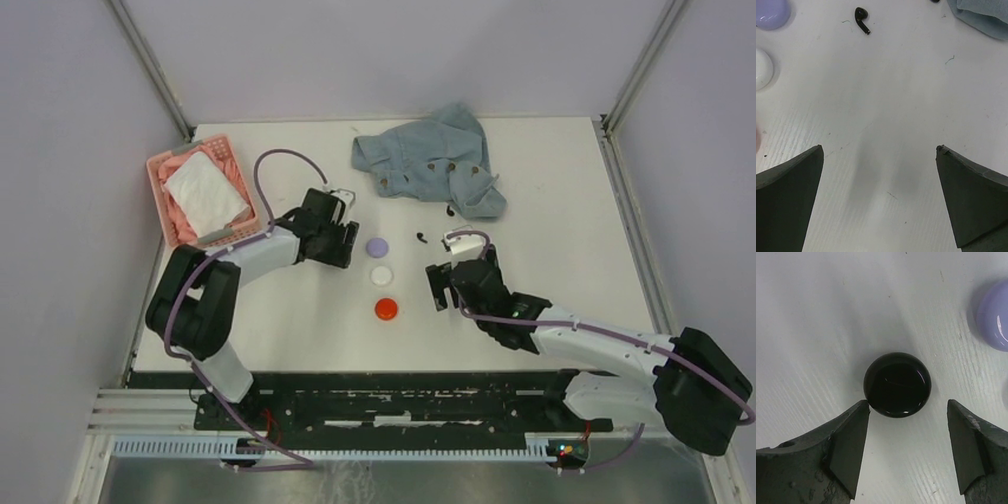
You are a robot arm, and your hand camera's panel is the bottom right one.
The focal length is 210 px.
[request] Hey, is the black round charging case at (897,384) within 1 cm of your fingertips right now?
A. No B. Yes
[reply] A
